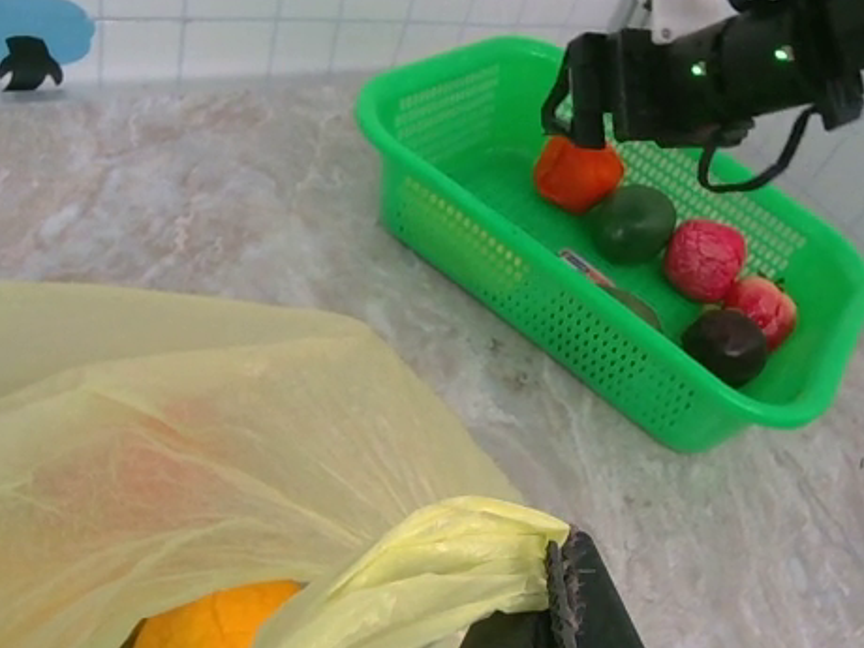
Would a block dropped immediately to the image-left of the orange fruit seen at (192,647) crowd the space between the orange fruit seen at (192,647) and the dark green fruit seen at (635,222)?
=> No
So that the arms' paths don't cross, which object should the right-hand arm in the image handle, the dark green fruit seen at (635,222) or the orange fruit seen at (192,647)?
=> The dark green fruit
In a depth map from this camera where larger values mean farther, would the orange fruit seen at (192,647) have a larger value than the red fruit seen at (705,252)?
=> No
